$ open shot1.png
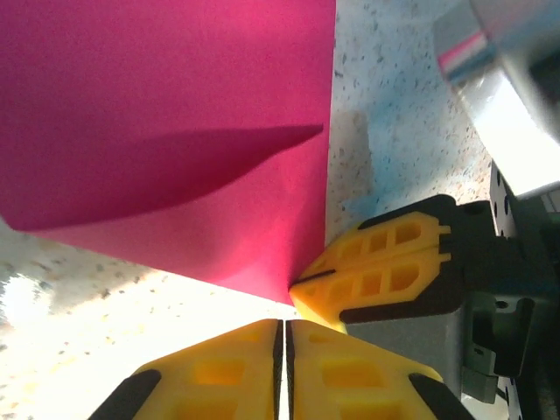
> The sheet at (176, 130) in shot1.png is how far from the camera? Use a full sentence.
Seen from the camera, the sheet at (176, 130) in shot1.png lies at a depth of 9.0 cm.
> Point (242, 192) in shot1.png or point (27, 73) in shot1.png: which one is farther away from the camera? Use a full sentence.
Between point (242, 192) in shot1.png and point (27, 73) in shot1.png, the more distant from the lens is point (242, 192) in shot1.png.
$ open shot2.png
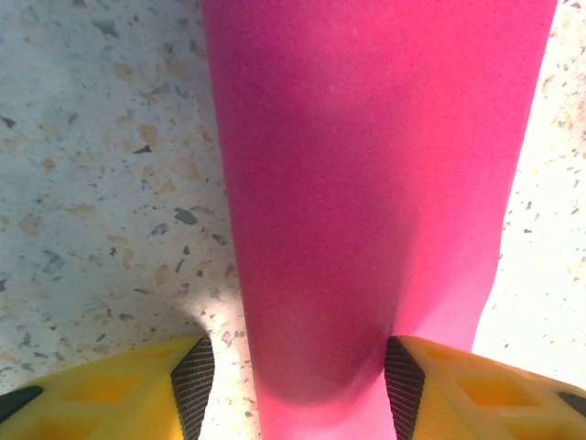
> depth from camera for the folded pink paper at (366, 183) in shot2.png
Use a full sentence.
The range from the camera to the folded pink paper at (366, 183) in shot2.png is 8.4 cm.
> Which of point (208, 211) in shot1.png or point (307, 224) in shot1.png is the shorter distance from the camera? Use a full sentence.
Looking at point (208, 211) in shot1.png and point (307, 224) in shot1.png, the camera sits closer to point (208, 211) in shot1.png.
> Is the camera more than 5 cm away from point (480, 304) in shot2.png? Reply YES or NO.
YES.
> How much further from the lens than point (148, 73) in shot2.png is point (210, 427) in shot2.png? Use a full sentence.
The depth gap between point (148, 73) in shot2.png and the farther point (210, 427) in shot2.png is 4.2 cm.
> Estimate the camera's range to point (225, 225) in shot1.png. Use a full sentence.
Point (225, 225) in shot1.png appears at a camera distance of 11.0 cm.
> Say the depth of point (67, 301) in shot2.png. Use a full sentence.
Seen from the camera, point (67, 301) in shot2.png lies at a depth of 7.5 cm.
